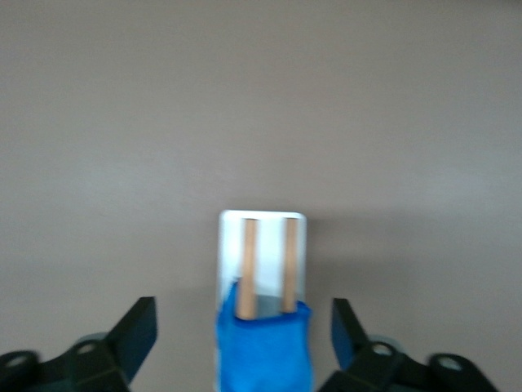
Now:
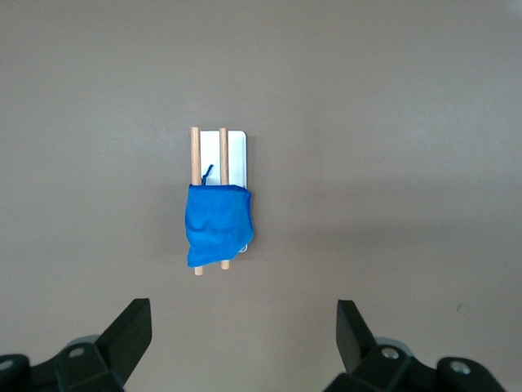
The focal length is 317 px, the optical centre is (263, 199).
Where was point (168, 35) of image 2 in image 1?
[200, 73]
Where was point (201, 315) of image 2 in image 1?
out of view
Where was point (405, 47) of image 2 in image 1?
out of view
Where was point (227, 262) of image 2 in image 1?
out of view
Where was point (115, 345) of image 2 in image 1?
on the gripper
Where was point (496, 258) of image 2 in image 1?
out of view
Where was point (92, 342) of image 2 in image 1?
on the gripper
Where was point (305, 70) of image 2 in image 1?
[391, 134]
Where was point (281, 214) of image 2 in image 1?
hidden
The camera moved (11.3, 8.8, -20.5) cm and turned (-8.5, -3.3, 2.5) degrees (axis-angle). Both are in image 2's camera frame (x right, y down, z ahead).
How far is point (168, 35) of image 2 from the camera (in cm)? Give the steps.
Match in image 1: (200, 73)
Lens distortion: small
With the camera's turn undone = (200, 73) rotated by (8.5, 3.3, -2.5) degrees = (208, 19)
Disparity in x = 208 − 168 = 40 px
Pixels from centre = 208 − 263 = -55 px
Depth = (focal length × move right − pixels from centre × move ahead) ÷ disparity = (317 × 11.3 − (-55) × (-20.5)) ÷ 40 = (3582.1 − 1127.5) ÷ 40 = 2454.6 ÷ 40 = 61.4 cm
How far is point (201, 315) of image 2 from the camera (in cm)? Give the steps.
Match in image 1: out of view, so can't triangulate
Estimated depth ≈ 67.2 cm
